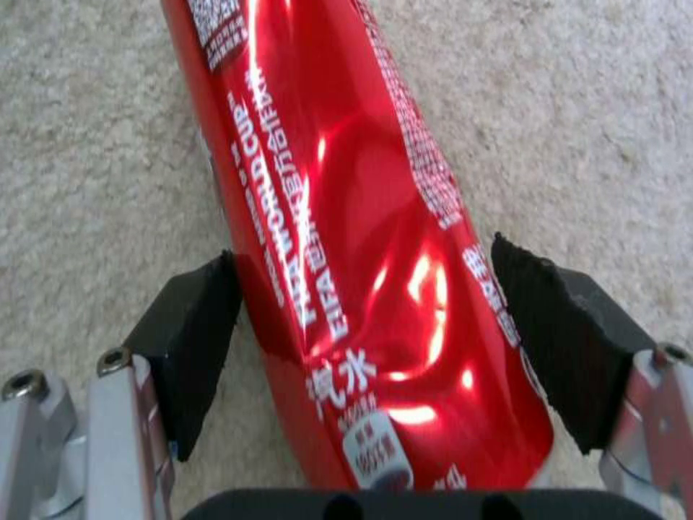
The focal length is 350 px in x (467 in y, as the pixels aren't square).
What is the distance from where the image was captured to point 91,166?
124 mm

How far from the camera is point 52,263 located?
0.115 meters

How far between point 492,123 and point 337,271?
10.6 centimetres

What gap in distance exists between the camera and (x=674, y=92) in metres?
0.175

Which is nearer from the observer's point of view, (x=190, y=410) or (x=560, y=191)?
(x=190, y=410)

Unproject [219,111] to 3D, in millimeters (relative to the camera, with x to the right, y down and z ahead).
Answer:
(-35, -30, 95)

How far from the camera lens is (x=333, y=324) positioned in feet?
0.275

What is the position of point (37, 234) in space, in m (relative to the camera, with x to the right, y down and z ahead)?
(-0.104, -0.006, 0.116)

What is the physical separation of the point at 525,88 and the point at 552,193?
40 mm

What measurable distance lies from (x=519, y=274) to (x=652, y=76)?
0.134m

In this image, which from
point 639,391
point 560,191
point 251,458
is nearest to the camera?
point 639,391

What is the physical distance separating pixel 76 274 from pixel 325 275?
0.294 feet

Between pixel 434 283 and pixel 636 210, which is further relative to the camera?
pixel 636 210

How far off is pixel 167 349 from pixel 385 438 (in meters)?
0.051

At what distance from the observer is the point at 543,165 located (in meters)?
0.154

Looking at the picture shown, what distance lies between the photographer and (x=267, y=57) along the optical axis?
0.309 ft

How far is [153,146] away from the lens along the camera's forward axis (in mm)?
129

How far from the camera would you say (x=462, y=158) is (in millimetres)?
148

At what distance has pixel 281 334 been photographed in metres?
0.088

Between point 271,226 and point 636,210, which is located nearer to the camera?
point 271,226

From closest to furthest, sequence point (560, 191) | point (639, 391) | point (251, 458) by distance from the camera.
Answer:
point (639, 391)
point (251, 458)
point (560, 191)

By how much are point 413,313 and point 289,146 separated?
44 mm

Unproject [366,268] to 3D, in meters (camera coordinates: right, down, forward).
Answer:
(0.005, 0.002, 0.087)
